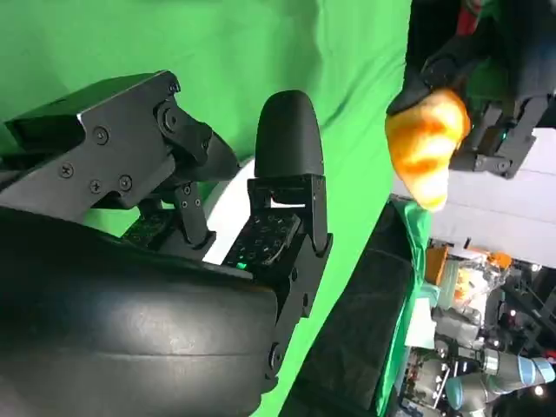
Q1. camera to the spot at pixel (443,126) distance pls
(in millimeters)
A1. 244 millimetres

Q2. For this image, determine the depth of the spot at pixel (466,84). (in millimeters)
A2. 254 millimetres

